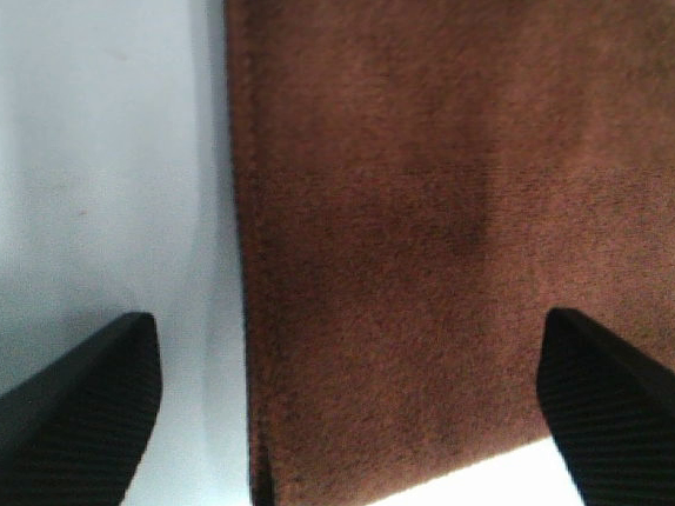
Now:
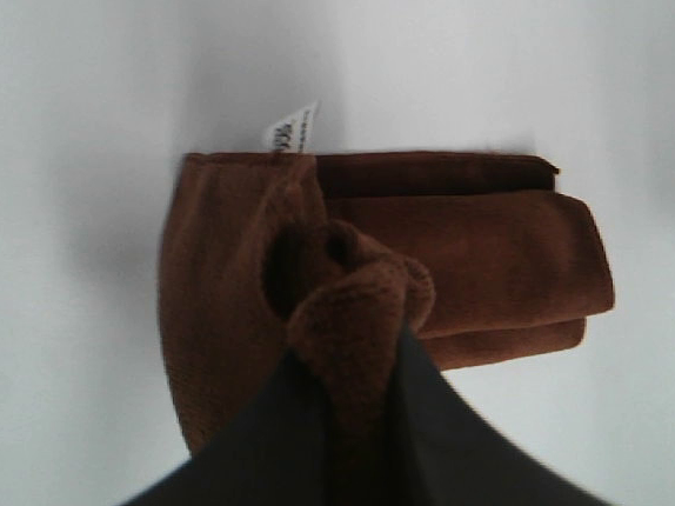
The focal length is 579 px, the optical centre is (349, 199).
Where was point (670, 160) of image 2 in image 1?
out of view
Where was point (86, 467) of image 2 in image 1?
out of view
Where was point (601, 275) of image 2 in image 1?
out of view
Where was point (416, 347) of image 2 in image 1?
on the gripper
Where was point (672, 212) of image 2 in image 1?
out of view
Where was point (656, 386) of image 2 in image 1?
out of view
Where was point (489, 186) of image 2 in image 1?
out of view
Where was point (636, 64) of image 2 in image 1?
out of view
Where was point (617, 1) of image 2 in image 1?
out of view
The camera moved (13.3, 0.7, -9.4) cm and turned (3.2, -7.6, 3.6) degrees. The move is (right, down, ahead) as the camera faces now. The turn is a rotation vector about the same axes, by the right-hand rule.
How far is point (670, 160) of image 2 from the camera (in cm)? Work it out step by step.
Match in image 1: out of view, so can't triangulate
Depth: about 33.8 cm
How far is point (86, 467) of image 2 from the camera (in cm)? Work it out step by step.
Match in image 1: out of view, so can't triangulate
Depth: about 24.6 cm
